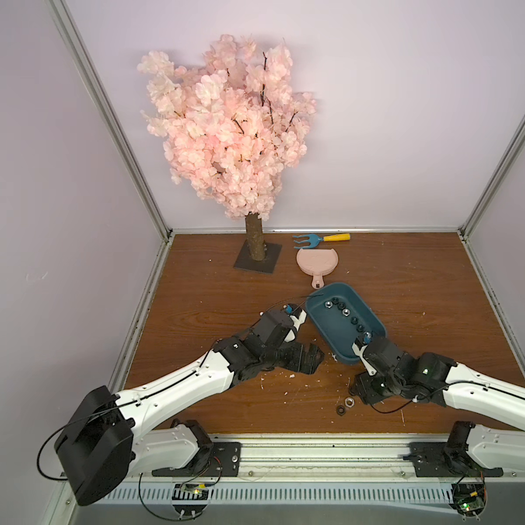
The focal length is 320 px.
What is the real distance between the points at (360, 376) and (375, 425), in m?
0.187
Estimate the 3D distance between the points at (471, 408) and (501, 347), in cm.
51.8
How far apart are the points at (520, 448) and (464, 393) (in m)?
0.156
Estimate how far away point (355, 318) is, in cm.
98.0
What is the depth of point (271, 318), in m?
0.625
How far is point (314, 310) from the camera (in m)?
1.006
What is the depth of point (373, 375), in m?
0.713
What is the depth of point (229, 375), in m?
0.547
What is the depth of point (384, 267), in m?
1.123
